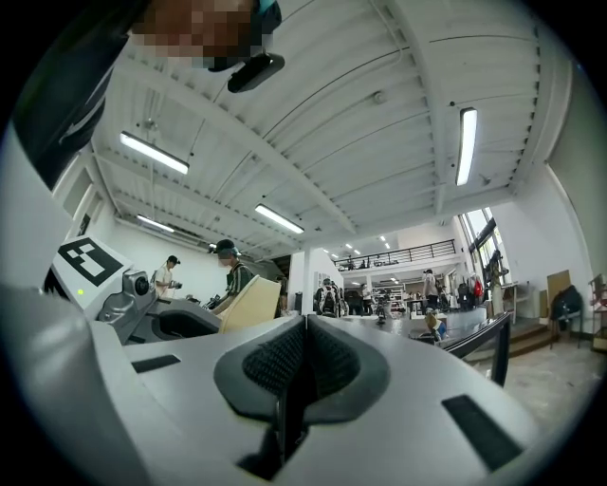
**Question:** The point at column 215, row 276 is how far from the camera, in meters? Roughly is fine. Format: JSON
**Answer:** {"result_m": 4.9}

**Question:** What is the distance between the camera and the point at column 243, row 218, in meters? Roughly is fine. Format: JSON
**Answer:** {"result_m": 3.4}

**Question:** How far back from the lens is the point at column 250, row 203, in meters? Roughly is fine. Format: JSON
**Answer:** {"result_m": 2.9}

